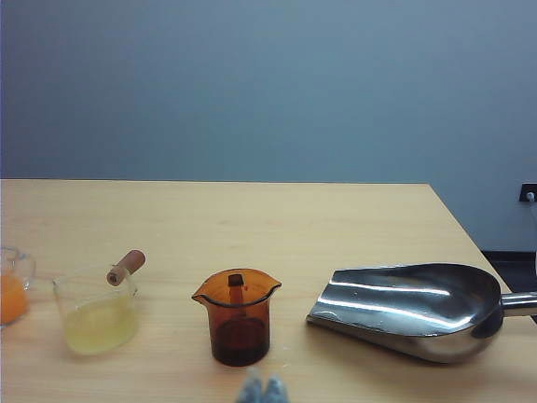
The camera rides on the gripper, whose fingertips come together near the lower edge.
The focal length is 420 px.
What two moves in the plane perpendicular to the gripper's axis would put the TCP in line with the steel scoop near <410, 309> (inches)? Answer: Right by 4.0in / down by 7.3in.
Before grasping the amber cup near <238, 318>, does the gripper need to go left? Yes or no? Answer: Yes.
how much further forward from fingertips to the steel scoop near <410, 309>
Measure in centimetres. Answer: Roughly 22.7cm.
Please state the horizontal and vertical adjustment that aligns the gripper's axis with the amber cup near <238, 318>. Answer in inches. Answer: Left by 1.8in / down by 6.0in.
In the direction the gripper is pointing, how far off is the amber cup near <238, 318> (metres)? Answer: Roughly 0.178m.
